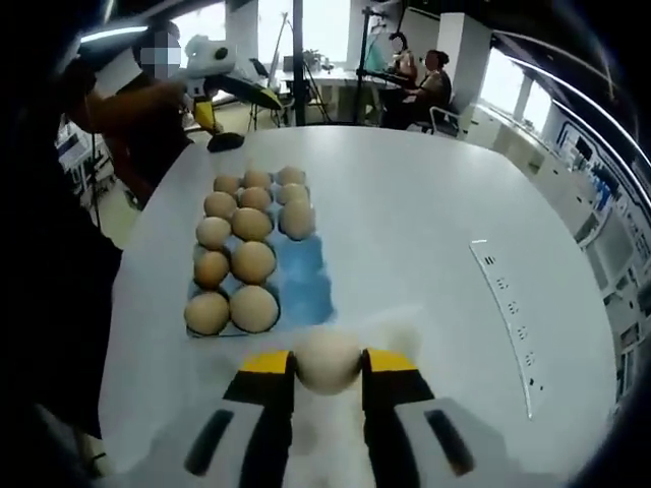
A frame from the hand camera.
the egg tray at pixel [305, 285] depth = 8 inches
camera-to-surface at [177, 278] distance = 9 inches
the surface at [416, 195] distance from lens = 14 inches
the surface at [334, 422] observed depth = 5 inches
the surface at [250, 237] distance to camera = 8 inches
the surface at [322, 340]/the surface at [170, 360] closer to camera = the surface at [322, 340]
